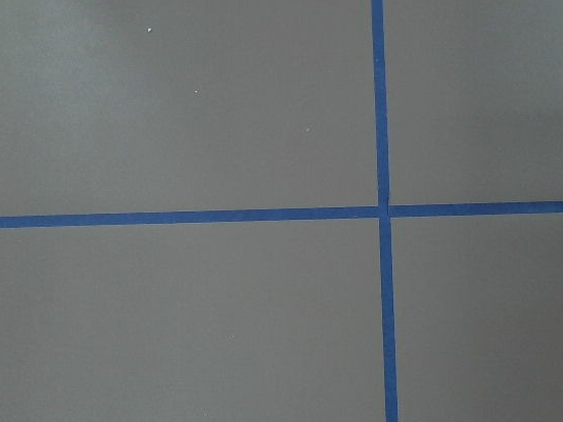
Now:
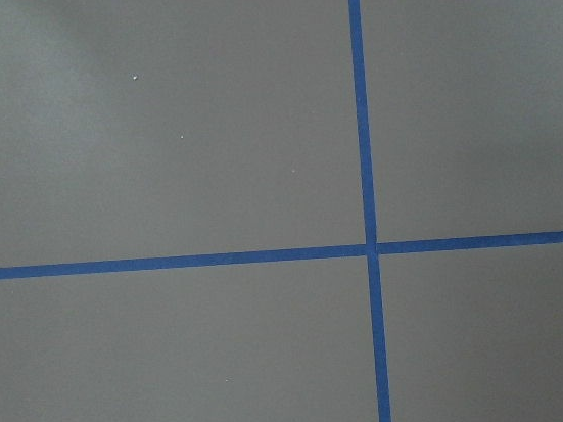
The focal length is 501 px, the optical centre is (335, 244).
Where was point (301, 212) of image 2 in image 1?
[314, 171]
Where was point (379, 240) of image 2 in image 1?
[392, 203]
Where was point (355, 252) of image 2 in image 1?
[367, 214]
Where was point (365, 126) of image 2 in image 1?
[381, 87]
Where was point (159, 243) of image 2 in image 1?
[169, 198]
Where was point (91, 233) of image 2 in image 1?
[100, 185]
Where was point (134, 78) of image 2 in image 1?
[149, 30]
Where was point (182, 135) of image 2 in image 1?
[196, 90]
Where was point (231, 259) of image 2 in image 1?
[241, 216]
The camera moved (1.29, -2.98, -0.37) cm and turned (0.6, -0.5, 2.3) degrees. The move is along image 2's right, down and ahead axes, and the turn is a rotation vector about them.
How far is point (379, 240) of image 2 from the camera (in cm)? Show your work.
Match in image 1: (392, 203)
Lens distortion: small
Corrected for the turn = (392, 203) rotated by (-0.6, 0.5, -2.3) degrees = (395, 206)
Shift in y = 206 − 240 = -34 px
Pixels from centre = 206 − 244 = -38 px
Depth = (focal length × move down − pixels from centre × move ahead) / shift = (501 × (-2.98) − (-38) × (-0.37)) / (-34) = (-1492.98 − 14.06) / (-34) = -1507.04 / (-34) = 44.3 cm
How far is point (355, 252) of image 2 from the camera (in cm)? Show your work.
Match in image 1: (367, 214)
Lens distortion: small
Corrected for the turn = (367, 214) rotated by (-0.6, 0.5, -2.3) degrees = (370, 218)
Shift in y = 218 − 252 = -34 px
Pixels from centre = 218 − 244 = -26 px
Depth = (focal length × move down − pixels from centre × move ahead) / shift = (501 × (-2.98) − (-26) × (-0.37)) / (-34) = (-1492.98 − 9.62) / (-34) = -1502.6 / (-34) = 44.2 cm
